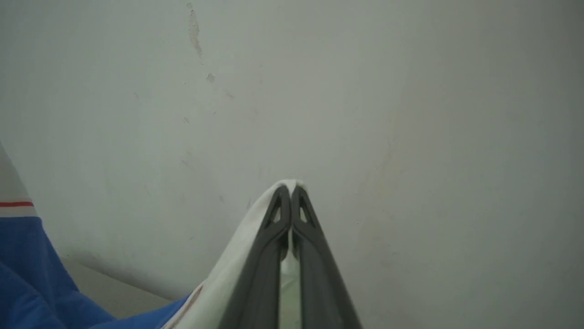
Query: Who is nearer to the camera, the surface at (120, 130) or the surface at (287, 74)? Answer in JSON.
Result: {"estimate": "surface at (287, 74)"}
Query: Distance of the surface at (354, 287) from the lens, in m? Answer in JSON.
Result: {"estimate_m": 0.464}
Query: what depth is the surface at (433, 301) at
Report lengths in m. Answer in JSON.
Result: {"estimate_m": 0.431}
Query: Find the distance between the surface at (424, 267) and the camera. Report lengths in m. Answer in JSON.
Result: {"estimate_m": 0.412}
